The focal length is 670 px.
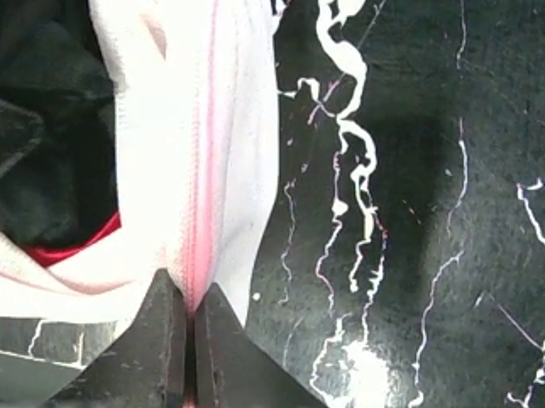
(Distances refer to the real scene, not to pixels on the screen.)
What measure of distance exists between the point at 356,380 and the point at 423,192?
0.096m

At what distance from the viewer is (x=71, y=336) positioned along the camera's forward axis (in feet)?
1.143

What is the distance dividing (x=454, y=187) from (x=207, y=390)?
0.250 meters

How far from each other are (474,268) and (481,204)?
0.097 ft

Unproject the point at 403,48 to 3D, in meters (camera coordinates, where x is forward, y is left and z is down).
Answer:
(0.315, -0.060, -0.072)

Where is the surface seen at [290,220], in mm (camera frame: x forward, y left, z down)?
(327, -8, 8)

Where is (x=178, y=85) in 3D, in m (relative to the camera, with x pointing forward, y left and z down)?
(0.122, 0.018, -0.022)

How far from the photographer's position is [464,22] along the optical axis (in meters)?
0.310

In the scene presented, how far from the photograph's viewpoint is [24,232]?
241 mm

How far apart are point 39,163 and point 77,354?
0.480 feet

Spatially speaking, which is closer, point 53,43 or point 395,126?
point 53,43

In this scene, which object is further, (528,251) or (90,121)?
(528,251)

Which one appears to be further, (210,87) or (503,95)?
(503,95)

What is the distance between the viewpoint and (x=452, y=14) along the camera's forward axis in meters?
0.311

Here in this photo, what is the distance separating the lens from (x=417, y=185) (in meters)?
0.317

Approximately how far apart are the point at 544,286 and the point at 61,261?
21.2cm

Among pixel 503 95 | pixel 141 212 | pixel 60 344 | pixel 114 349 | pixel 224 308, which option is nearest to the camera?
pixel 114 349

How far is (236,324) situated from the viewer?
10.9cm

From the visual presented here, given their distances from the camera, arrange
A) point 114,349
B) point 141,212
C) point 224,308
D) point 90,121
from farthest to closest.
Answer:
point 90,121, point 141,212, point 224,308, point 114,349

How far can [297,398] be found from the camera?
0.265 ft

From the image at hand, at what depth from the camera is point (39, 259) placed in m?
0.243

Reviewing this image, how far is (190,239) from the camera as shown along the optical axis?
4.73 inches
